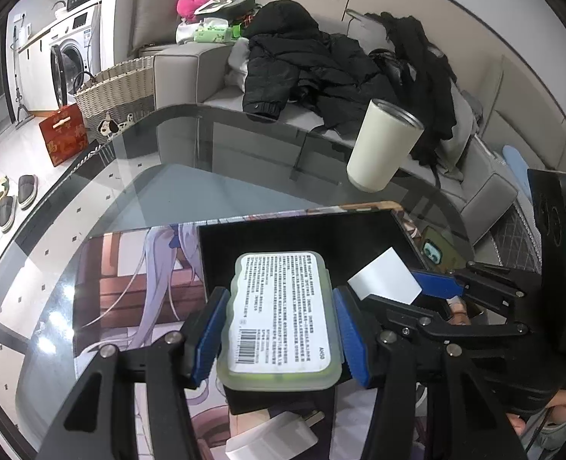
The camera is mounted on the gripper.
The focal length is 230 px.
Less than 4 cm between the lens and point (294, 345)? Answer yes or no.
No.
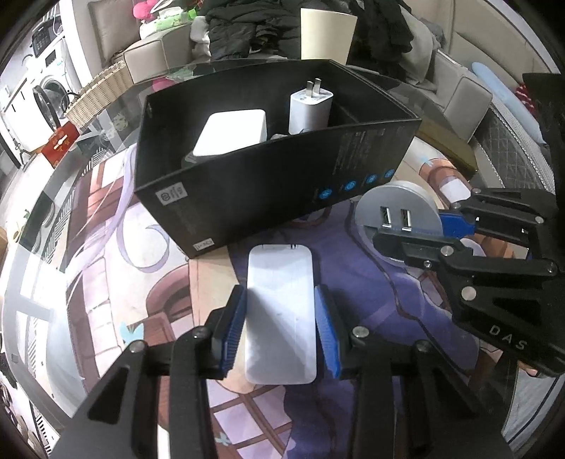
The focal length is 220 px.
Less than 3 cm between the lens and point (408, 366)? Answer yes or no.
No.
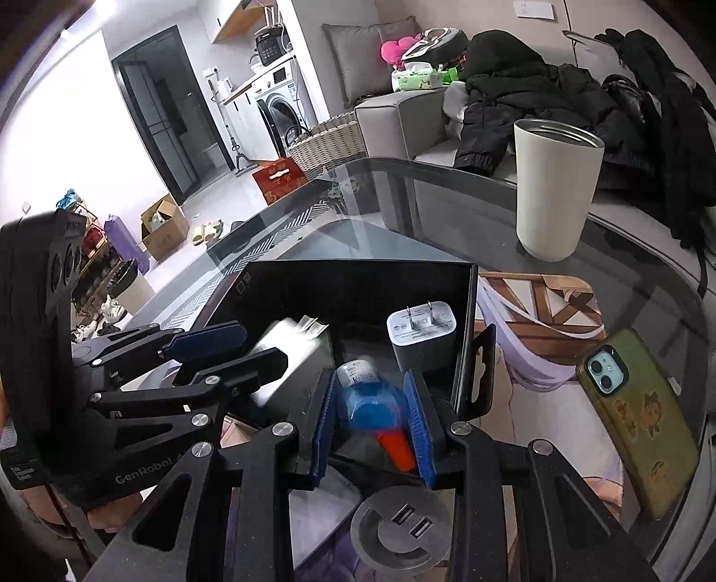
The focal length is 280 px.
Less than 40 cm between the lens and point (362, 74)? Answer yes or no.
No.
